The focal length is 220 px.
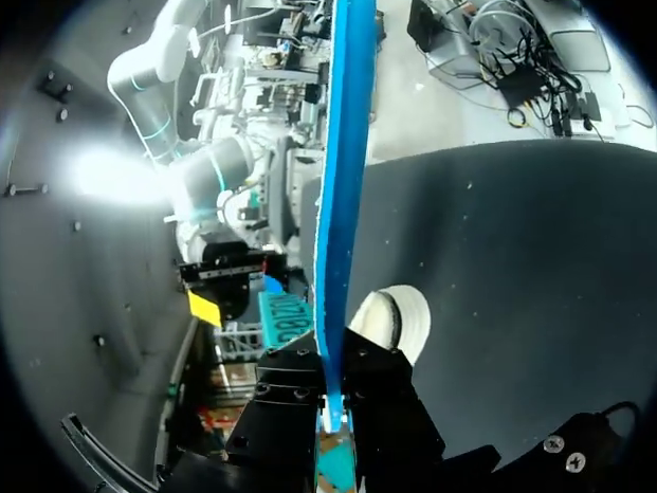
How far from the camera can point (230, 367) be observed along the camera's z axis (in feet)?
11.49

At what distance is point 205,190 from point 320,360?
0.36m

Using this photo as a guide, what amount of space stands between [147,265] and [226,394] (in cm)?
256.2

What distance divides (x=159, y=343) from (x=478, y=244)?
14.288 feet

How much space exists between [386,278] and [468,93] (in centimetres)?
97.9

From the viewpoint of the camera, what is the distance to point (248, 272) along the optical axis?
0.865 ft

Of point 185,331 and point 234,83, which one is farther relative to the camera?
point 185,331

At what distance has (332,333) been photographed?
0.08 m

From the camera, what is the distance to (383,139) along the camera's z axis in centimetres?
149.7

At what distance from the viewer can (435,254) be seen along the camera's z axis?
21.0 centimetres

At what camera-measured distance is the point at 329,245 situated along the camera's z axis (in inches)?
2.46

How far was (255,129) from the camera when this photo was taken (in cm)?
412.5

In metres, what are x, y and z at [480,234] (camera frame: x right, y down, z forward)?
(0.127, -0.011, 0.156)

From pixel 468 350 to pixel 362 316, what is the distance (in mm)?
131

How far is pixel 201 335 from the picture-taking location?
3.99m

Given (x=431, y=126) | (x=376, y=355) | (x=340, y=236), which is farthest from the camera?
(x=431, y=126)

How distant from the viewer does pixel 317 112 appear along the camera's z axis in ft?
8.81

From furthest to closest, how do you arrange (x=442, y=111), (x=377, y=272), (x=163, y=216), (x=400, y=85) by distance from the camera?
1. (x=163, y=216)
2. (x=400, y=85)
3. (x=442, y=111)
4. (x=377, y=272)

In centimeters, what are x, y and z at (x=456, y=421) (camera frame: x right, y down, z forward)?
(13.5, 18.5, 15.2)

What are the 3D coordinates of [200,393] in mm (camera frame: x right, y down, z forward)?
(-2163, 2437, 2694)

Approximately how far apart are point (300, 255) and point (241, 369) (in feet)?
12.60

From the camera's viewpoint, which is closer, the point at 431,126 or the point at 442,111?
the point at 442,111
